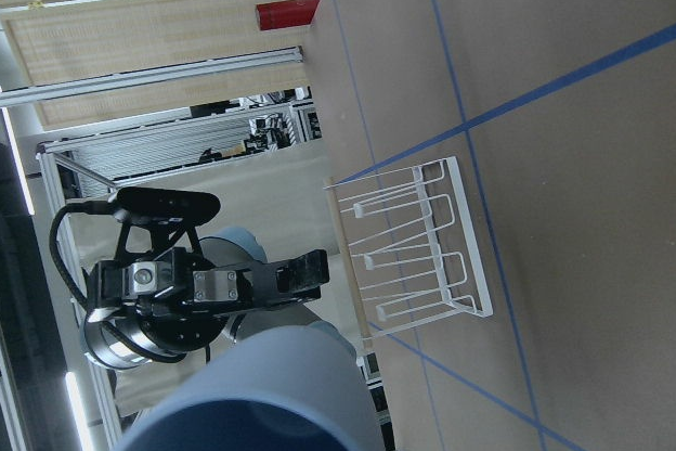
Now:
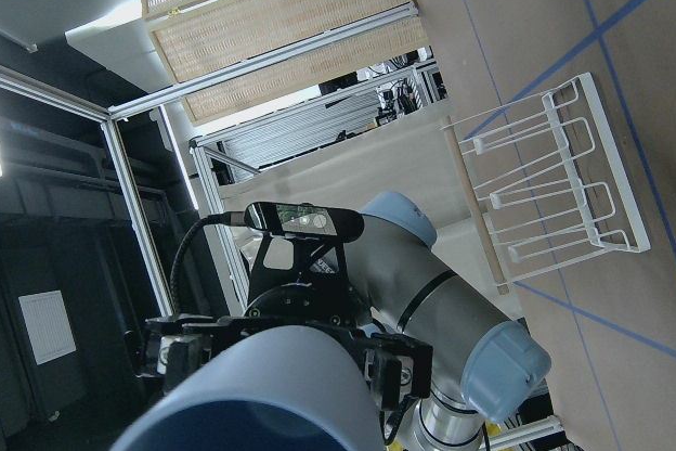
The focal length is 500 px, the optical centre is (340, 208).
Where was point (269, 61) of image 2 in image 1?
[143, 79]
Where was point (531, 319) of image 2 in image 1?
[382, 357]
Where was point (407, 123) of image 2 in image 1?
[279, 157]
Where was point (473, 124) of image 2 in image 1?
[345, 172]
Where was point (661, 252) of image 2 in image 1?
[501, 318]
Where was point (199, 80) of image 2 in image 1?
[60, 87]
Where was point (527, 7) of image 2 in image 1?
[406, 85]
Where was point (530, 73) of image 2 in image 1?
[403, 142]
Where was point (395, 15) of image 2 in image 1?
[280, 57]
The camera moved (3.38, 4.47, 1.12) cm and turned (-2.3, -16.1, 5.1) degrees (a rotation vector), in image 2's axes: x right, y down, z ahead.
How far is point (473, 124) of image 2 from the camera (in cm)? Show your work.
In image 1: (345, 172)
Lens distortion: small
Without the rotation = (345, 172) rotated by (2.3, 16.1, -5.1) degrees = (485, 143)
Parallax in y = 143 − 124 = 19 px
Pixels from centre = 143 − 208 = -65 px
Depth = (focal length × move down − pixels from centre × move ahead) ÷ parallax = (500 × 4.47 − (-65) × 1.12) ÷ 19 = (2235 − (-72.8)) ÷ 19 = 2307.8 ÷ 19 = 121.5 cm
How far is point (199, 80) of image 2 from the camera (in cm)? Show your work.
In image 1: (60, 87)
Lens distortion: small
Without the rotation = (60, 87) rotated by (2.3, 16.1, -5.1) degrees = (212, 97)
Parallax in y = 97 − 80 = 17 px
Pixels from centre = 97 − 208 = -111 px
Depth = (focal length × move down − pixels from centre × move ahead) ÷ parallax = (500 × 4.47 − (-111) × 1.12) ÷ 17 = (2235 − (-124.32)) ÷ 17 = 2359.32 ÷ 17 = 138.8 cm
